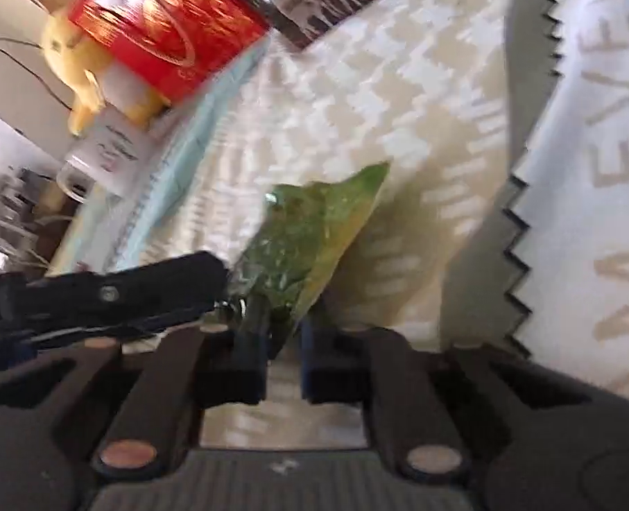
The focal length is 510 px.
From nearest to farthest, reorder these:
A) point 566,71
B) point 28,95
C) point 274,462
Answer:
point 274,462, point 566,71, point 28,95

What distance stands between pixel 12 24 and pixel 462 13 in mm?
912

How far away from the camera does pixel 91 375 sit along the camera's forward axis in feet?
0.249

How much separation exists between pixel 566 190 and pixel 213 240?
207 mm

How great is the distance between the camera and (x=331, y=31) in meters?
0.327

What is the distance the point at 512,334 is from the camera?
0.111 meters

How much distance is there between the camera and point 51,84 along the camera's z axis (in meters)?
0.869

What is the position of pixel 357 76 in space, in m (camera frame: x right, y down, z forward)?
(0.023, -0.091, 0.254)

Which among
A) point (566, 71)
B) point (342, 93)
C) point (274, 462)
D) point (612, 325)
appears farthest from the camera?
point (342, 93)

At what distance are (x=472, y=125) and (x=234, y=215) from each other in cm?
15.3

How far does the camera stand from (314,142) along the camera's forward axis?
251 mm

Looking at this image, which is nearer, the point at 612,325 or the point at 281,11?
the point at 612,325

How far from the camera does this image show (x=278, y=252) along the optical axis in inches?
6.06

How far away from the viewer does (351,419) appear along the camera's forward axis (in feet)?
0.468

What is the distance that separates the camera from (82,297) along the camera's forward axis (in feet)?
0.505

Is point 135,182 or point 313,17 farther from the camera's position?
point 135,182

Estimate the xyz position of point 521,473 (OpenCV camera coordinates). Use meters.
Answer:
(0.024, 0.026, 0.054)

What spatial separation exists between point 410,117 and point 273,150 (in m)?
0.112

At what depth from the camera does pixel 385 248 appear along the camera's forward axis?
16.6 centimetres

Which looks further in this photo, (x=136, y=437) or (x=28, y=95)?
(x=28, y=95)

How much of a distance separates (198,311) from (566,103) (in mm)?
127

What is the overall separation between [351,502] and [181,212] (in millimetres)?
323

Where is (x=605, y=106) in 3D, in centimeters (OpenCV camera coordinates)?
(7.3, -3.4, 11.0)
